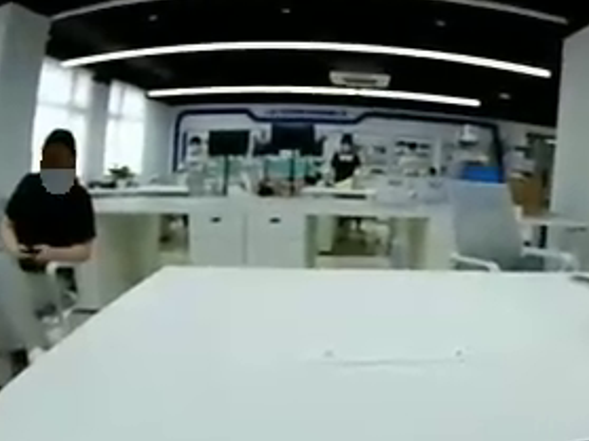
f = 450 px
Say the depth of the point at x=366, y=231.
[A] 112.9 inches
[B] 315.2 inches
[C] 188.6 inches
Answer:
[C]
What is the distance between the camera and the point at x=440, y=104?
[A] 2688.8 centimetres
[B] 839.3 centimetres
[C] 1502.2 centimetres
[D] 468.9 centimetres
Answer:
[D]
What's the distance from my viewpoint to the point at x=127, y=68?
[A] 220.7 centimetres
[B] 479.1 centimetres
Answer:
[B]
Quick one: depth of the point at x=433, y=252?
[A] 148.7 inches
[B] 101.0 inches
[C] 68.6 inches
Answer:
[B]
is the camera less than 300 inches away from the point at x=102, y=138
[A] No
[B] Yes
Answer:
[B]
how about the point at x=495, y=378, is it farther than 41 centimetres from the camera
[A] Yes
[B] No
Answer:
[A]
